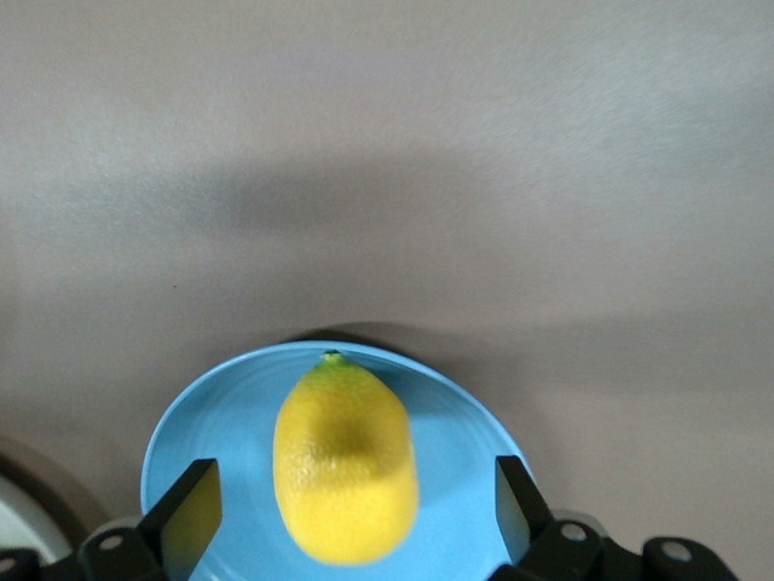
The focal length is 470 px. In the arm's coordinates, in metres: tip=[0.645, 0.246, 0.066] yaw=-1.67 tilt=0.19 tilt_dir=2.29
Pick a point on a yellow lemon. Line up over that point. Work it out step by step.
Yellow lemon: at (345, 460)
Spot straight below the gripper: (370, 427)
Gap right in the image ≈ -0.008 m
Gap up in the image ≈ -0.009 m
Image right, in the arm's axes = (cos(yaw), sin(yaw)) = (cos(-1.67), sin(-1.67)) = (-0.099, -0.995)
Image up, in the arm's axes = (-sin(yaw), cos(yaw)) = (0.995, -0.099)
Move = gap right × image right + gap up × image up = -0.008 × (-0.099, -0.995) + (-0.009) × (0.995, -0.099) = (-0.008, 0.009) m
New position = tip + move = (0.645, 0.246) + (-0.008, 0.009) = (0.637, 0.255) m
Length of the move = √((-0.008)² + 0.009²) = 0.012 m
Lined up to begin with (within 0.02 m)? 0.012 < 0.02, so yes
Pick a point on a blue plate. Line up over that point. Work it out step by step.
Blue plate: at (211, 423)
Spot straight below the gripper: (370, 427)
Gap right in the image ≈ -0.088 m
Gap up in the image ≈ -0.024 m
Image right, in the arm's axes = (cos(yaw), sin(yaw)) = (cos(-1.67), sin(-1.67)) = (-0.099, -0.995)
Image up, in the arm's axes = (-sin(yaw), cos(yaw)) = (0.995, -0.099)
Move = gap right × image right + gap up × image up = -0.088 × (-0.099, -0.995) + (-0.024) × (0.995, -0.099) = (-0.015, 0.090) m
New position = tip + move = (0.645, 0.246) + (-0.015, 0.090) = (0.630, 0.336) m
Length of the move = √((-0.015)² + 0.090²) = 0.091 m
Lined up to begin with (within 0.02 m)? 0.091 ≥ 0.02, so no
